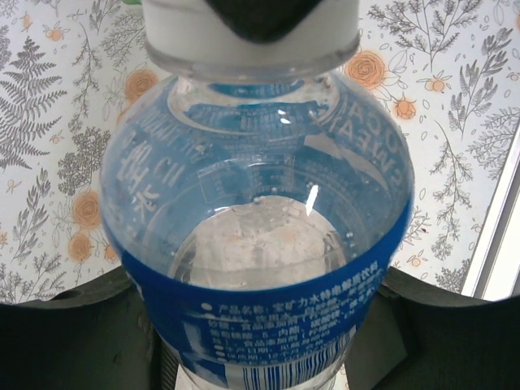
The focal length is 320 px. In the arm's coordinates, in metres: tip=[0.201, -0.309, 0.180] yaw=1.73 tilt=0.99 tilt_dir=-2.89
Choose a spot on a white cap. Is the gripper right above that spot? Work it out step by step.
White cap: at (187, 32)
Spot straight below the gripper: (286, 233)
Gap right in the image: about 0.008 m (measured parallel to the ground, though from here the point appears left of the landing spot)
Gap up in the image: about 0.030 m
Image right, in the arm's axes = (cos(yaw), sin(yaw)) = (cos(1.73), sin(1.73)) = (-0.159, 0.987)
Image up, in the arm's axes = (-sin(yaw), cos(yaw)) = (-0.987, -0.159)
Move = gap right * image right + gap up * image up = 0.008 * (-0.159, 0.987) + 0.030 * (-0.987, -0.159) = (-0.031, 0.003) m
Goal = tip + move = (0.201, -0.309) + (-0.031, 0.003) = (0.170, -0.306) m
Length of the move = sqrt((-0.031)^2 + 0.003^2) = 0.031 m
Lined up (within 0.02 m)? 0.031 >= 0.02, so no
